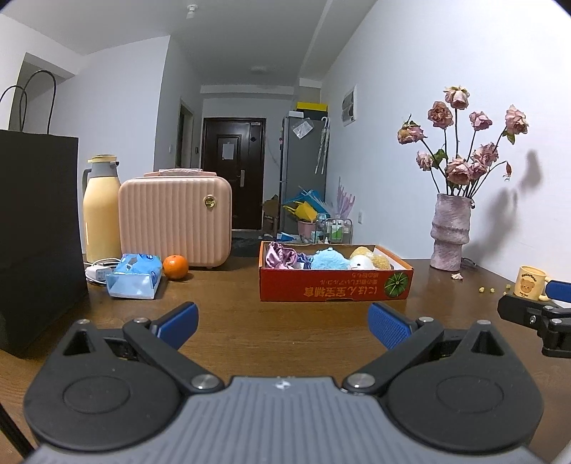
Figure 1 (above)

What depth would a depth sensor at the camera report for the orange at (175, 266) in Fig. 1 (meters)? About 0.573 metres.
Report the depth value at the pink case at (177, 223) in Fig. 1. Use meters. About 0.624 metres from the camera.
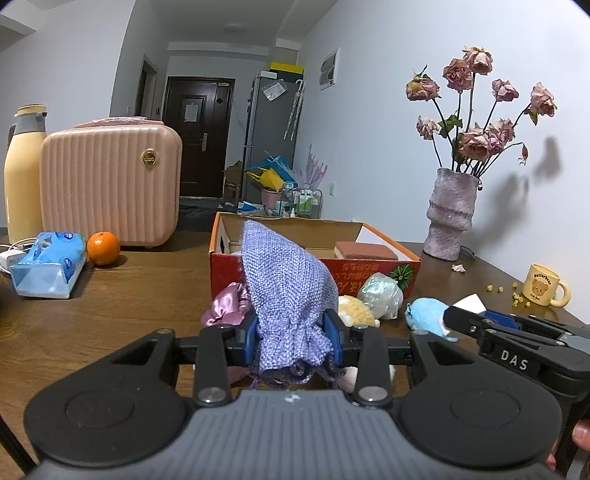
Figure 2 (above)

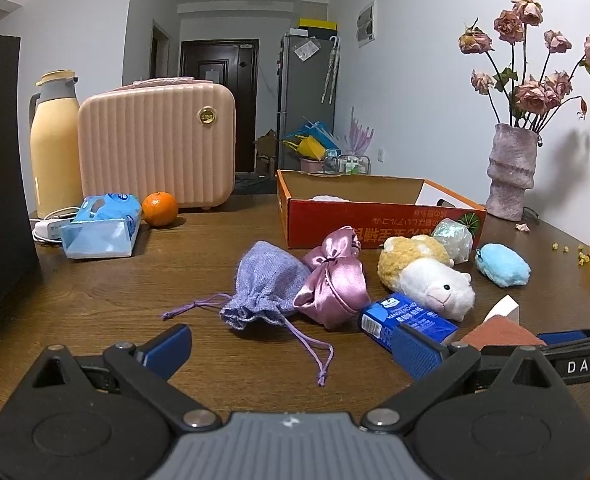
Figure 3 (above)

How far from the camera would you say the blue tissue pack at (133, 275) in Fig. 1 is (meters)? The blue tissue pack at (133, 275) in Fig. 1 sits about 0.454 metres away.
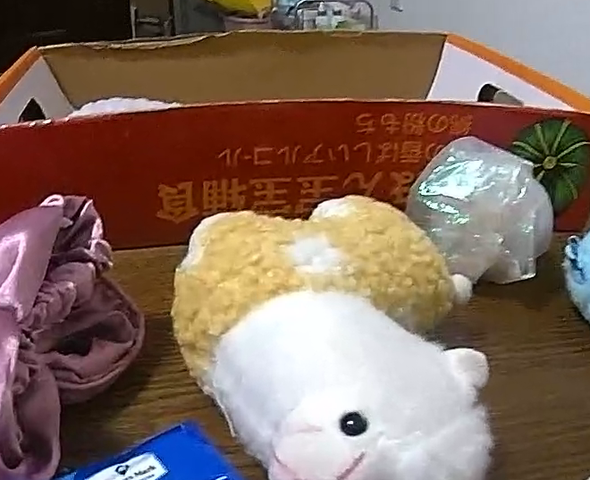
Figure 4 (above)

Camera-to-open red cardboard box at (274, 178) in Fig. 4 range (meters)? Somewhere near 0.309 metres.
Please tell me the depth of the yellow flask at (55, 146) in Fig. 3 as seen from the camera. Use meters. About 0.457 metres from the camera.
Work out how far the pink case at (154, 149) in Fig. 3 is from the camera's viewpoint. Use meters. Somewhere near 0.497 metres.
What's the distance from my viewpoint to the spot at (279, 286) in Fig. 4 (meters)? The depth is 0.185 metres.
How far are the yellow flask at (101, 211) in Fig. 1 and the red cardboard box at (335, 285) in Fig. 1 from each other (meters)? That's roughly 0.625 metres.
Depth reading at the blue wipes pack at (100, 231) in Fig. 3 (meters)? I'd say 0.353 metres.
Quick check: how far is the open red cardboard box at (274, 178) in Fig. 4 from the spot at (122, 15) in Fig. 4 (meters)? It's about 4.562 metres.
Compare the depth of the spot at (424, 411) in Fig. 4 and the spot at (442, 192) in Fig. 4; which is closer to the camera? The spot at (424, 411) in Fig. 4.
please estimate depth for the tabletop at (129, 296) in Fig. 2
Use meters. About 0.331 metres from the camera.
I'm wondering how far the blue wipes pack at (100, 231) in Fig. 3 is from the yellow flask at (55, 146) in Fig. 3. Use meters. It comes to 0.291 metres.
